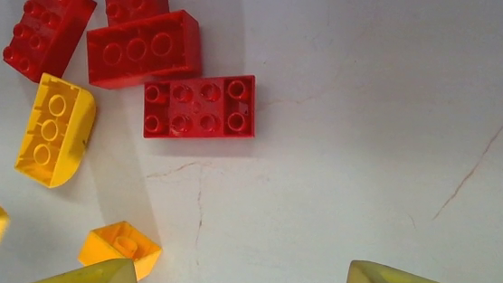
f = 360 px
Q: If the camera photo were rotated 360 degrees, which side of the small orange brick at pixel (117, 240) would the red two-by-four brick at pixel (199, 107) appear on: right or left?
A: right
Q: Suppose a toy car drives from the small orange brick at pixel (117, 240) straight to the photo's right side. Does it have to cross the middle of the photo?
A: yes
